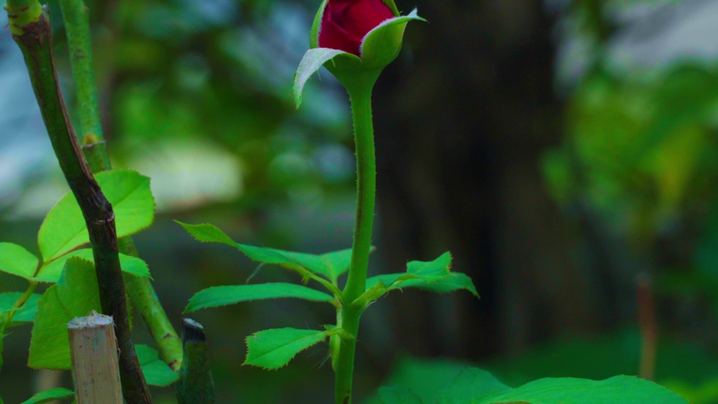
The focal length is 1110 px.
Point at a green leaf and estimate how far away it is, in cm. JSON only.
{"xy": [277, 255], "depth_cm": 30.3}
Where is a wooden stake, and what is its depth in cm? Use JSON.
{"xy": [95, 360], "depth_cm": 24.7}
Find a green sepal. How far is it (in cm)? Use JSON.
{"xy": [323, 2], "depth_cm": 28.4}
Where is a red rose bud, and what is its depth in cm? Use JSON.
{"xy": [355, 26], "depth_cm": 28.6}
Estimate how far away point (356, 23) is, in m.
0.286
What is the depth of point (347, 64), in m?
0.285
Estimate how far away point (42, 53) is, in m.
0.235
